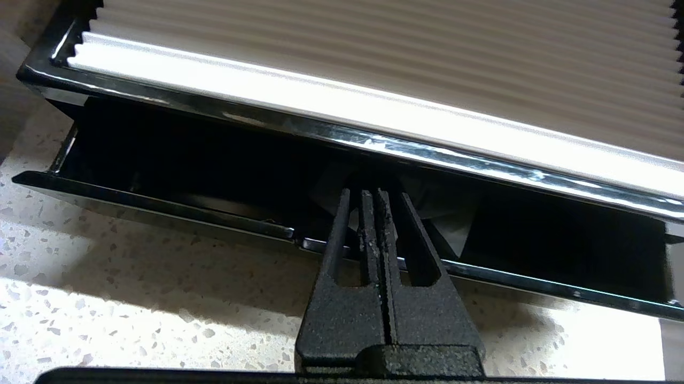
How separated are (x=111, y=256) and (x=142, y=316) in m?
0.03

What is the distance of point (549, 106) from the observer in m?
0.11

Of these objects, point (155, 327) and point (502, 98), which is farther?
point (155, 327)

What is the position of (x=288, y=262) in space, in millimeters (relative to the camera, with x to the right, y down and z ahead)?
(-24, 30, 156)

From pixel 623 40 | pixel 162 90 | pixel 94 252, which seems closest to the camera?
pixel 162 90

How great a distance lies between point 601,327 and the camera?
6.10 inches

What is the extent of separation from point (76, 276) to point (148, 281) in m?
0.03

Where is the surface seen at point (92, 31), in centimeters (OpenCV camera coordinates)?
(-7.5, -5.0, 10.3)

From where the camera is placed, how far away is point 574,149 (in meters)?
0.11

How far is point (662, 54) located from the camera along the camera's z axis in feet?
0.40

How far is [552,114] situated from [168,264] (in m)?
0.16

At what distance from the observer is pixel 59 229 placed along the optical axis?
0.499 feet

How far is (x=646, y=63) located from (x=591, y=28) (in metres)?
0.02

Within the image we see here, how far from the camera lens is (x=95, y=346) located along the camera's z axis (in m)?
0.14

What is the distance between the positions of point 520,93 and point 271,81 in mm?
79

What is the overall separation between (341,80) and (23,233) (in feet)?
0.51

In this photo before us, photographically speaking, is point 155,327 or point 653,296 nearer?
point 653,296

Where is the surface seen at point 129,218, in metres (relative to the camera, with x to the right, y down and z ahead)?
(-0.096, 0.010, 0.155)

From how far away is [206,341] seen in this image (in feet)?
0.47

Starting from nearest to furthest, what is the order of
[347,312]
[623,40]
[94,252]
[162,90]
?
[347,312]
[162,90]
[623,40]
[94,252]

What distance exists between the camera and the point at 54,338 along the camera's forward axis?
14.0 cm

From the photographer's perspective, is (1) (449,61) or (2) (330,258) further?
(1) (449,61)

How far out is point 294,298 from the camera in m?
0.15
